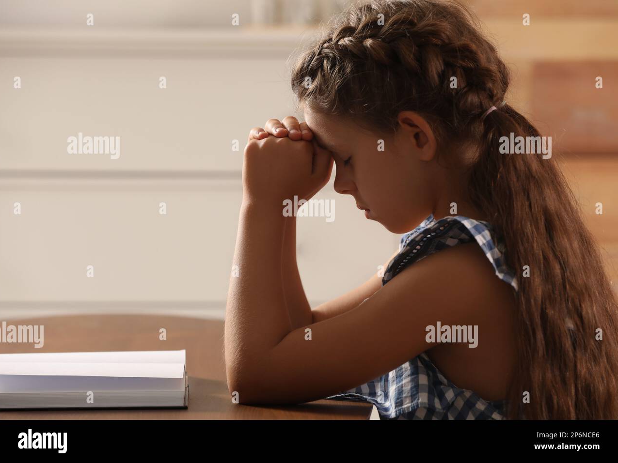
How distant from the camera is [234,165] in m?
2.72

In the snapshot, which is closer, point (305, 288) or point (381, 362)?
point (381, 362)

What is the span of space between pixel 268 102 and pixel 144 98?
514 mm

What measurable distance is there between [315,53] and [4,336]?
1.22m

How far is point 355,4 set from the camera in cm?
103

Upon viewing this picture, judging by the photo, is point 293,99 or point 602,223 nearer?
point 293,99

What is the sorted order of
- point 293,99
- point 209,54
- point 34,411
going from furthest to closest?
point 209,54 → point 293,99 → point 34,411

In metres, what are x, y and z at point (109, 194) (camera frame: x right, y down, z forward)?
(-0.84, -0.15, 2.70)

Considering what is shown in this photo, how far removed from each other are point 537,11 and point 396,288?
2.32 metres

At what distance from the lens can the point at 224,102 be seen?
105 inches

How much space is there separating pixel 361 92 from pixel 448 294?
32 cm

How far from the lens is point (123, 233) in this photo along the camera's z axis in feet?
9.01

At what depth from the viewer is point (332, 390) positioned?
2.66 ft

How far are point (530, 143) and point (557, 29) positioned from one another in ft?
6.73

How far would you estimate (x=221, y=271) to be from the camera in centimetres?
277

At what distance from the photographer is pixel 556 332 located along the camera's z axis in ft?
2.68

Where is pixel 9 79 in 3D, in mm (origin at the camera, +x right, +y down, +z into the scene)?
(-1241, -631, 2666)

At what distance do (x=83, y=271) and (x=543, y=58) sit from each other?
2.14m

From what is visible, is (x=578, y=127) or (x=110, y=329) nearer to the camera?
(x=110, y=329)

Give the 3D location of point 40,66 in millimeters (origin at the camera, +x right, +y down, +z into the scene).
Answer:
(-1104, -680, 2650)

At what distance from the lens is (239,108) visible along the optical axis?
269 centimetres

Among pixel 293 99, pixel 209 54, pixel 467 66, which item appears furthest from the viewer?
pixel 209 54

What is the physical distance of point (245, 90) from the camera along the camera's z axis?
8.78 ft
